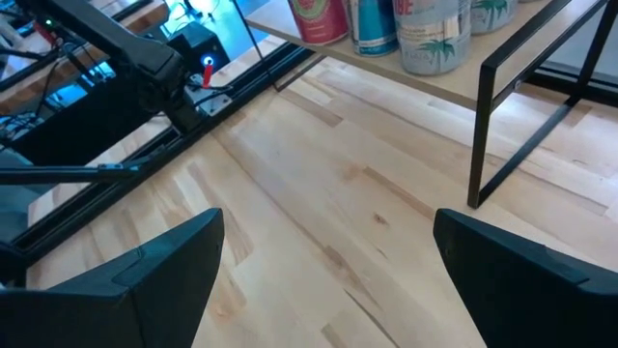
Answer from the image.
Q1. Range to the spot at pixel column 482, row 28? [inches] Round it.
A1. approximately 11 inches

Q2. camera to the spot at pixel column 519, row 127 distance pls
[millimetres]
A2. approximately 380 millimetres

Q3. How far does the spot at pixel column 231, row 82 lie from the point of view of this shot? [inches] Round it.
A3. approximately 26 inches

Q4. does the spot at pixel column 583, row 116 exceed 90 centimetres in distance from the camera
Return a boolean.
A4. false

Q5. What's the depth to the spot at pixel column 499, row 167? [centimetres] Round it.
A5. approximately 36 centimetres

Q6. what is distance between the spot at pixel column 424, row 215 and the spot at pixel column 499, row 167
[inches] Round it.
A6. approximately 4 inches

